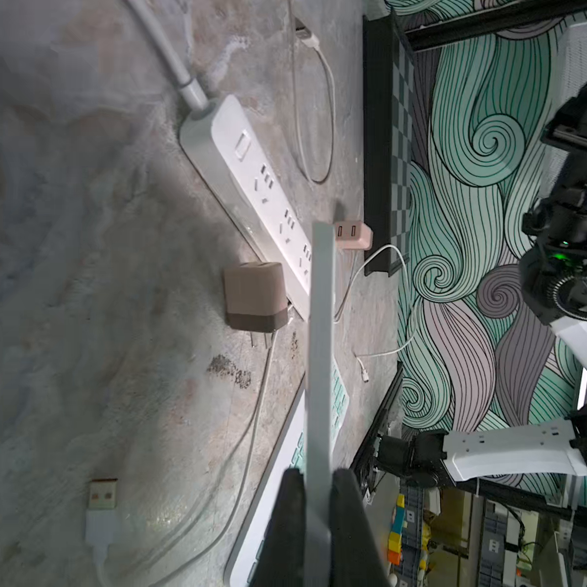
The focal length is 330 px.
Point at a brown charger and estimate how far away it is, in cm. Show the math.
Position in the image: (255, 296)
Opposite edges: (253, 262), (258, 332)
Size in pixels = √((258 − 253)² + (332 − 262)²) = 70 px
Physical size ≈ 4.7 cm
Distance = focal length × physical size / size in pixels = 330 × 4.7 / 70 = 22.2 cm
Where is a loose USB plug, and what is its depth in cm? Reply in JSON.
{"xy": [103, 494], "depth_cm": 16.9}
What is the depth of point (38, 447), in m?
0.143
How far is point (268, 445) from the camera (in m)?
0.313
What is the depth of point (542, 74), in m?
0.666
